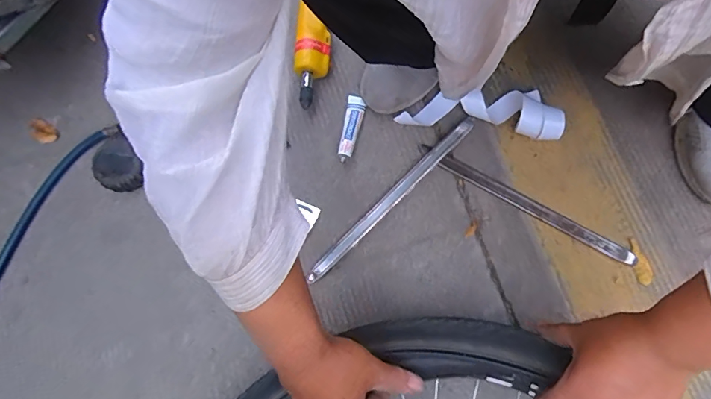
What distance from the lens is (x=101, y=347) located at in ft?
1.833

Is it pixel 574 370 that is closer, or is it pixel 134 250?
pixel 574 370

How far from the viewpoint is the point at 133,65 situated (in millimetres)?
229

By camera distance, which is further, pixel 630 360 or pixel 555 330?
pixel 555 330

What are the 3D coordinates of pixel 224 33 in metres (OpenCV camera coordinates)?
(-0.062, -0.080, 0.215)

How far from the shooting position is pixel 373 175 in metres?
0.571

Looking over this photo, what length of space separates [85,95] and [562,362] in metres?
0.697

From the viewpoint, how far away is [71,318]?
57.2 centimetres

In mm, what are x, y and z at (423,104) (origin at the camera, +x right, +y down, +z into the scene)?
(95, -130, 591)

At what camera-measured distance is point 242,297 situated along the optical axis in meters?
0.300

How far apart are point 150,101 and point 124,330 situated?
42.5 cm

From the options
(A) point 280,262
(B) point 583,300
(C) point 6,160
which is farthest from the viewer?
(C) point 6,160

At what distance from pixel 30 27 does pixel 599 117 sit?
0.697 metres

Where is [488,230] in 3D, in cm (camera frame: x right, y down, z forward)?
(16.7, 3.9, 53.4)

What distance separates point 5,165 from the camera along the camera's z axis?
633 millimetres

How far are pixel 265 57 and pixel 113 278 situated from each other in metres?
0.464

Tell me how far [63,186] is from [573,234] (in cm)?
65.8

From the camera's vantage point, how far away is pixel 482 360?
1.337ft

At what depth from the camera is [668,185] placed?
1.704 ft

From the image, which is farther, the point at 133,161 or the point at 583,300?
the point at 133,161

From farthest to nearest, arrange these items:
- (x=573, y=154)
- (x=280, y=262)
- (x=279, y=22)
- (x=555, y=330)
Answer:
(x=573, y=154) > (x=555, y=330) > (x=280, y=262) > (x=279, y=22)

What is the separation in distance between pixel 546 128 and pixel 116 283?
0.573 meters

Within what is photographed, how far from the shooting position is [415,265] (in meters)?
0.538
